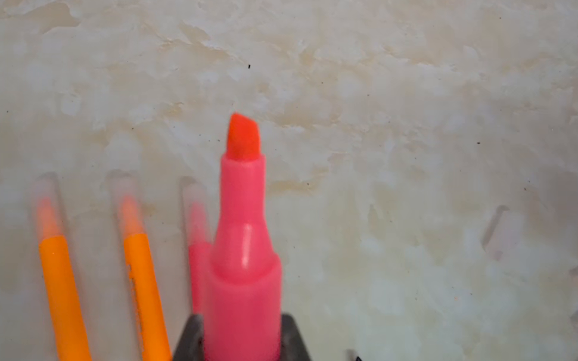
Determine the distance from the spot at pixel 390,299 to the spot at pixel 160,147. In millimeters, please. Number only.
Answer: 182
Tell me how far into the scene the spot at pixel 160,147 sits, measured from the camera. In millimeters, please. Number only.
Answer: 277
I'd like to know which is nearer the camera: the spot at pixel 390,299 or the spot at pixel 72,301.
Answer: spot at pixel 72,301
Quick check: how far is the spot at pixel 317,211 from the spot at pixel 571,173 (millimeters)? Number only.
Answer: 232
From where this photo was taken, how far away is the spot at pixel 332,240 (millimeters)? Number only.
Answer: 291
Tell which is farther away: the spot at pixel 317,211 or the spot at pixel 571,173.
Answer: spot at pixel 571,173
